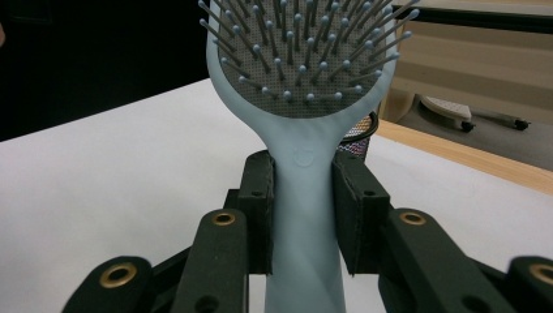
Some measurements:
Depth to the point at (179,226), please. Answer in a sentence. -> The distance from the camera to the point at (179,226) comes out to 10.4 inches.
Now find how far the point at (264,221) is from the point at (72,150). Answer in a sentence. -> Taking depth into account, the point at (72,150) and the point at (264,221) are 15.8 inches apart.
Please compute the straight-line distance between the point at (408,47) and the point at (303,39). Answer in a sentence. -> The direct distance between the point at (408,47) and the point at (303,39) works out to 55.6 inches.
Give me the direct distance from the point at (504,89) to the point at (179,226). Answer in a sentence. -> The distance of the point at (504,89) from the point at (179,226) is about 53.7 inches.
